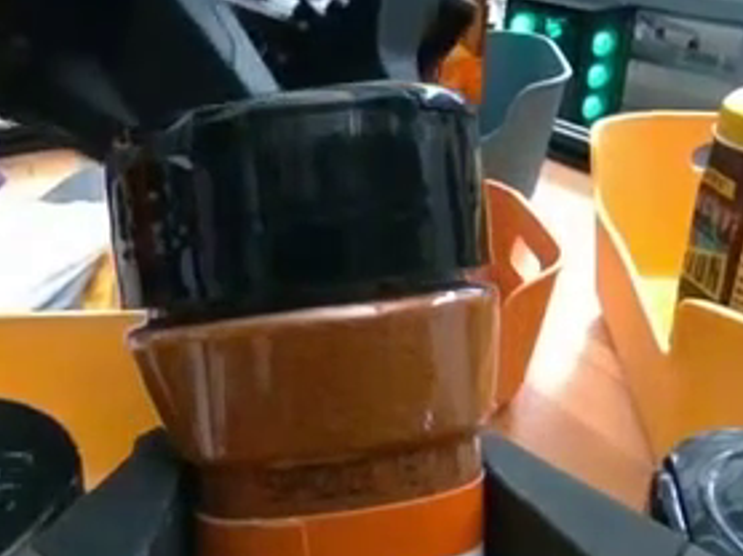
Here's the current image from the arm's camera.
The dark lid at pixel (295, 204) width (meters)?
Around 0.02 meters.
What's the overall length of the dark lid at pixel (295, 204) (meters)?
Around 0.04 meters.
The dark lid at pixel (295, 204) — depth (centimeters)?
Around 9 centimeters.
